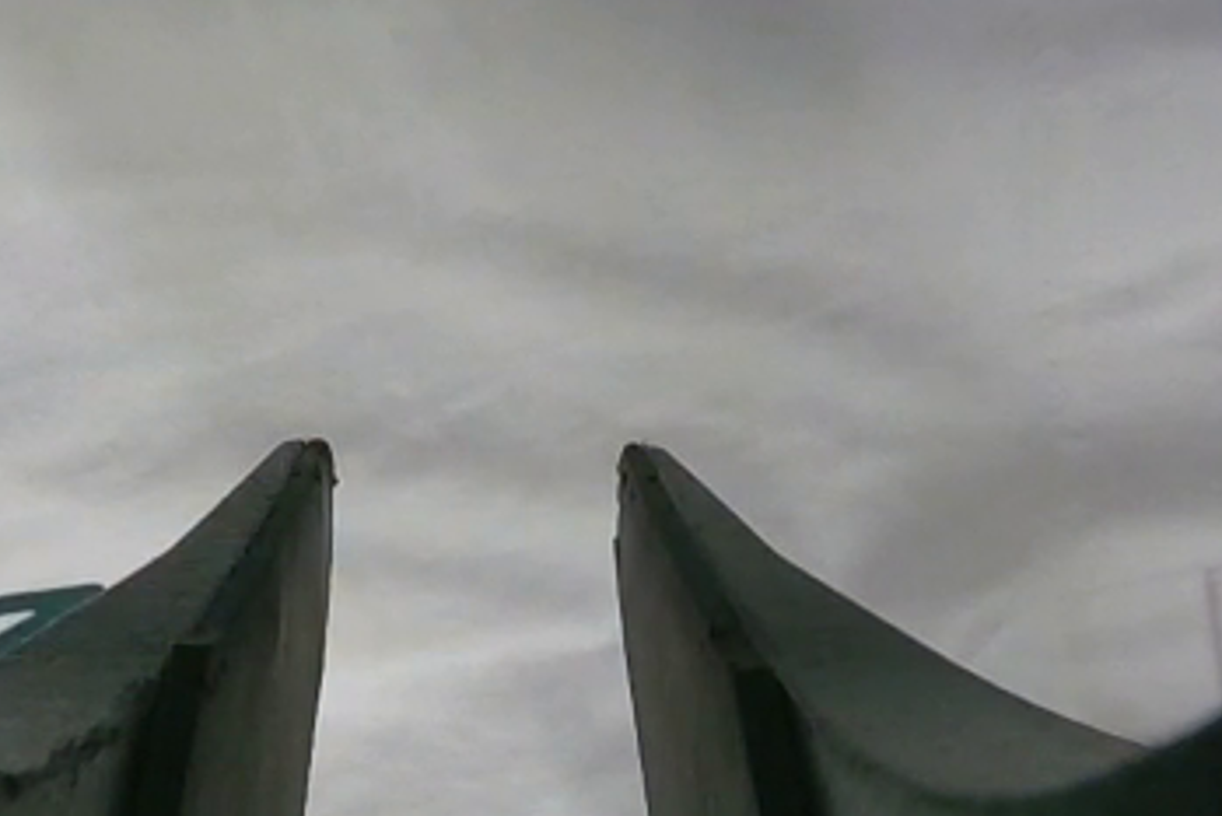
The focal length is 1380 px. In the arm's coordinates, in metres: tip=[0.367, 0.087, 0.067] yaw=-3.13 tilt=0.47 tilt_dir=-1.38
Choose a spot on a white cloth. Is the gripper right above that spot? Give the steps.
White cloth: at (744, 96)
Spot straight below the gripper: (506, 282)
Gap right in the image ≈ 0.032 m
Gap up in the image ≈ 0.029 m
Image right, in the arm's axes = (cos(yaw), sin(yaw)) = (cos(-3.13), sin(-3.13)) = (-1.000, -0.012)
Image up, in the arm's axes = (-sin(yaw), cos(yaw)) = (0.012, -1.000)
Move = gap right × image right + gap up × image up = 0.032 × (-1.000, -0.012) + 0.029 × (0.012, -1.000) = (-0.032, -0.029) m
New position = tip + move = (0.367, 0.087) + (-0.032, -0.029) = (0.335, 0.058) m
Distance to move = √((-0.032)² + (-0.029)²) = 0.043 m
Lined up (within 0.02 m)? 0.043 ≥ 0.02, so no
